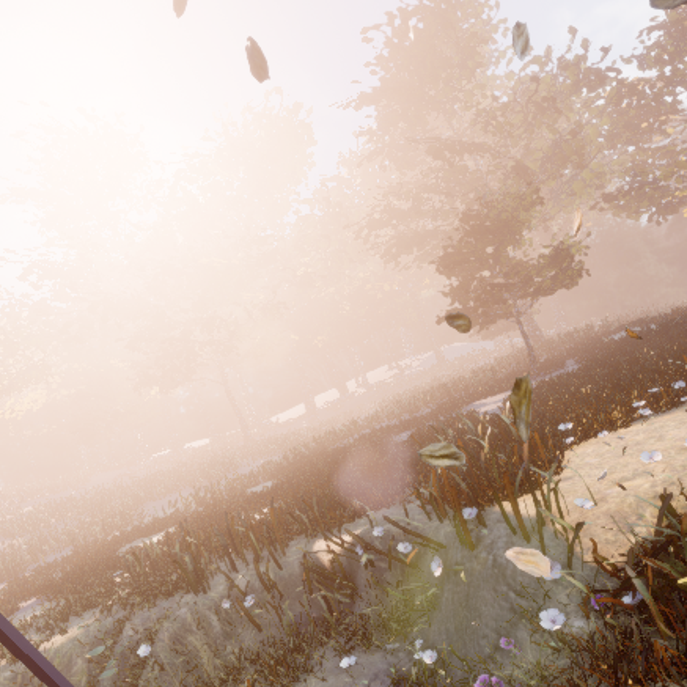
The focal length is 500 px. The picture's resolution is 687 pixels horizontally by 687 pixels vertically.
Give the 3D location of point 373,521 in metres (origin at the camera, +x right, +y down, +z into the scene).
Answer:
(0.60, 3.66, 9.98)

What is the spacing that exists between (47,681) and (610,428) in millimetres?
10131

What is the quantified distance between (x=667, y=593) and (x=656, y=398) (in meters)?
6.53

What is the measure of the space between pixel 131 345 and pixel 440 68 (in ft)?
116

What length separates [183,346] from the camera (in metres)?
48.1

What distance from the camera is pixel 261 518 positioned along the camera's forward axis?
14.1 m

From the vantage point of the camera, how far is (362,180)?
75414 mm

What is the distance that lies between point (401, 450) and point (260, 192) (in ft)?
160

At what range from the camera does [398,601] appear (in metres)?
7.72

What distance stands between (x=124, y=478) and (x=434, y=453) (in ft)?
191

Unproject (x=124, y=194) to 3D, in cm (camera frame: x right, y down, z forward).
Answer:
(-2427, -1620, 5632)

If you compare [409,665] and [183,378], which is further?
[183,378]

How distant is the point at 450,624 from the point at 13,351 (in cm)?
5416

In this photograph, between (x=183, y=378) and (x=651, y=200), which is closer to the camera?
(x=651, y=200)

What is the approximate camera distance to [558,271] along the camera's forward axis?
23.6 metres

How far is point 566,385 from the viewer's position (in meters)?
16.2

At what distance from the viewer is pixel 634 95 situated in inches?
1522

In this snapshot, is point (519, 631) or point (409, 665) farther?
point (409, 665)

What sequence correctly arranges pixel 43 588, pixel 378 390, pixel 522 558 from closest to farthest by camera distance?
pixel 522 558, pixel 43 588, pixel 378 390

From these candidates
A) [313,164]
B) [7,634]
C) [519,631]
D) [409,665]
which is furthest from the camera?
[313,164]

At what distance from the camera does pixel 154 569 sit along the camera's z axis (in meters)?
12.5

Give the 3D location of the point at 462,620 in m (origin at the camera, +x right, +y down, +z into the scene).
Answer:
(1.53, 3.57, 6.21)

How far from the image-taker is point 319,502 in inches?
503
